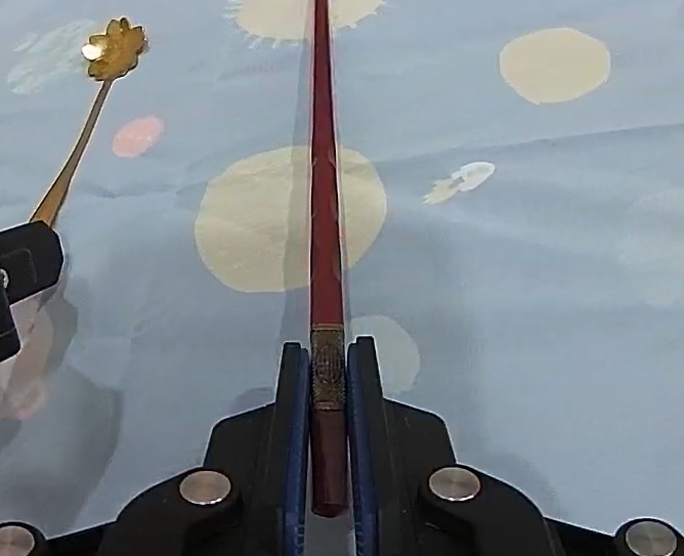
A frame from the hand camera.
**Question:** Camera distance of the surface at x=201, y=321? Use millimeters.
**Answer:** 158mm

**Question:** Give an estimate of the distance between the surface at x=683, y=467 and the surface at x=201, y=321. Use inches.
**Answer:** 4.6in

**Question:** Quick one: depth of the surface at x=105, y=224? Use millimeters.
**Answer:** 184mm

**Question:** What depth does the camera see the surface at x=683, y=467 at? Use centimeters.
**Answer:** 11.2cm

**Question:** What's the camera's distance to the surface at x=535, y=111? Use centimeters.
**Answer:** 17.1cm

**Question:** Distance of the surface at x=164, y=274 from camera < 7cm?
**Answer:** no

